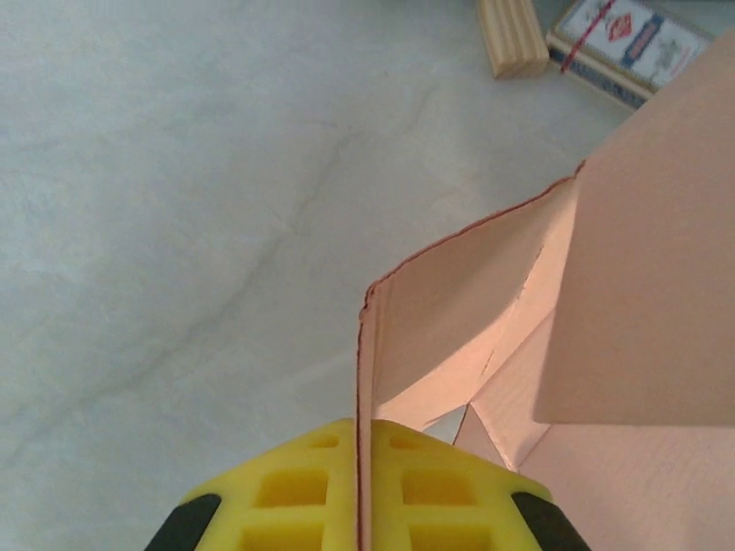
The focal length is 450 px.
> How far is the surface at <561, 31> to the surface at <414, 534>?
(A) 18.3 centimeters
(B) 28.7 centimeters
(B)
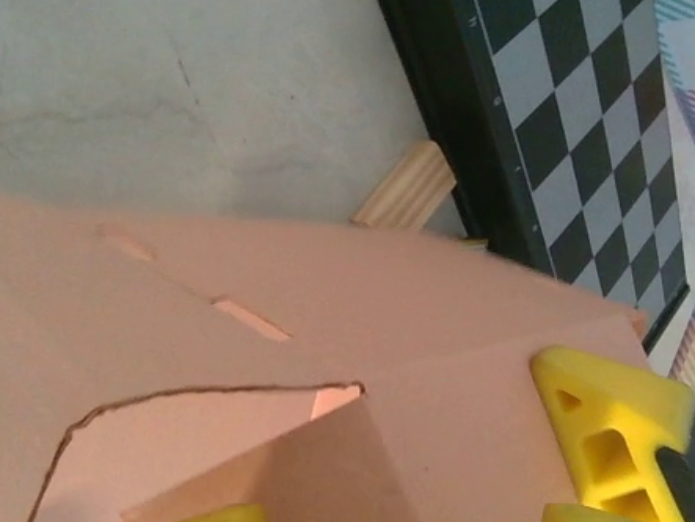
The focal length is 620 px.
> How far is the surface at <292, 10> to the surface at <363, 503>?
(A) 13.3 centimeters
(B) 22.9 centimeters
(C) 39.2 centimeters
(B)
